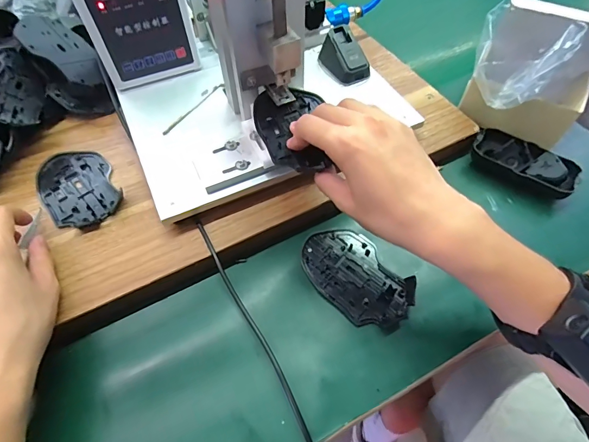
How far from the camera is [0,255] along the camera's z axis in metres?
0.276

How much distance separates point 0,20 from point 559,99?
721mm

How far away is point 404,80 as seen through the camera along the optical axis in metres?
0.486

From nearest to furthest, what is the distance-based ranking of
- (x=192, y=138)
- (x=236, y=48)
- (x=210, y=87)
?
(x=236, y=48) → (x=192, y=138) → (x=210, y=87)

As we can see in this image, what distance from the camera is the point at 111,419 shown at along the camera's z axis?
297 millimetres

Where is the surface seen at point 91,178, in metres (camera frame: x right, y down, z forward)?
(-0.222, -0.046, 0.400)

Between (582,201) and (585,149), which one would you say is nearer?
(582,201)

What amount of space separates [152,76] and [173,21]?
83mm

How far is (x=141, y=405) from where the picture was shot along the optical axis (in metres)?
0.304

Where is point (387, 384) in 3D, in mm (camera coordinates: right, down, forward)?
(80, 141, 316)

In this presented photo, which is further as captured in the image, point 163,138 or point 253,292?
point 163,138

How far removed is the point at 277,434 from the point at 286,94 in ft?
0.992

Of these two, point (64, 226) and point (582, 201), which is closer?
point (64, 226)

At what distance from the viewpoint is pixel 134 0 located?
1.246ft

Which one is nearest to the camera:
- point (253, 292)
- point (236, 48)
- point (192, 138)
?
point (236, 48)

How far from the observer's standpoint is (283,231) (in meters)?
0.377

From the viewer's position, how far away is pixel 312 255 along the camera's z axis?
371 millimetres

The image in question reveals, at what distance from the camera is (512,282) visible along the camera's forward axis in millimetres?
254

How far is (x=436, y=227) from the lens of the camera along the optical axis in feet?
0.827

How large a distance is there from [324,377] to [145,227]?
22.4 centimetres

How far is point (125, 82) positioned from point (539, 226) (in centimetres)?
51.5

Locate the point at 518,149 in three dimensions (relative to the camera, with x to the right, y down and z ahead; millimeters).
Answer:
(263, -84, 430)

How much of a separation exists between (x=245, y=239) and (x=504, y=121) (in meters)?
0.354
